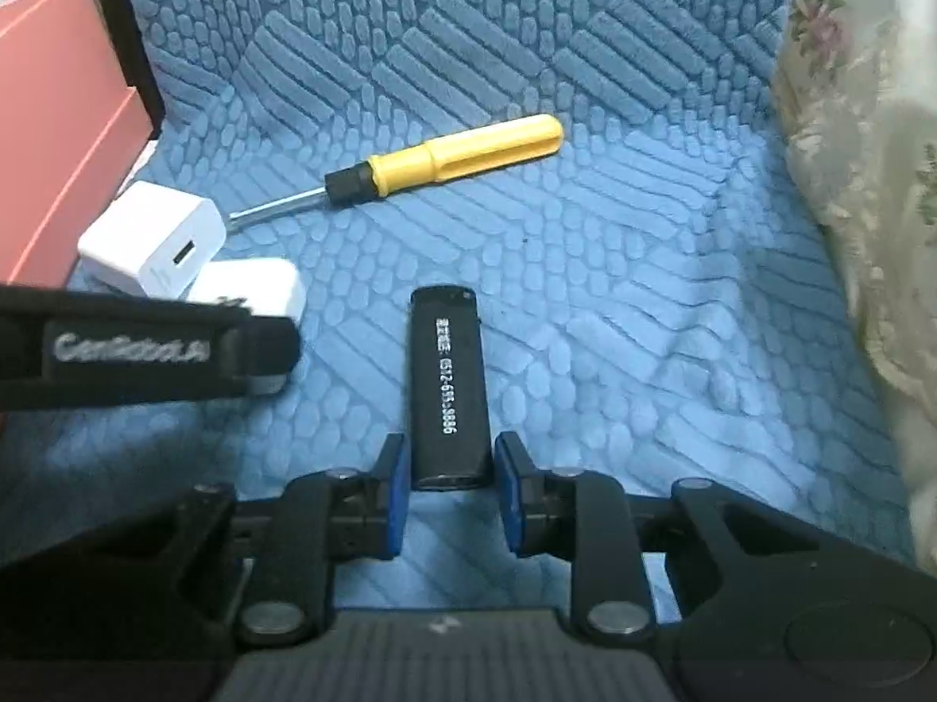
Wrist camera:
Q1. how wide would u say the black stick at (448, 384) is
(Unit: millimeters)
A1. approx. 23 millimeters

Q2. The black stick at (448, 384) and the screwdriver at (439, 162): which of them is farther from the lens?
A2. the screwdriver

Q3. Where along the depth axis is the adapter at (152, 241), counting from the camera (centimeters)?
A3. approx. 22.6 centimeters

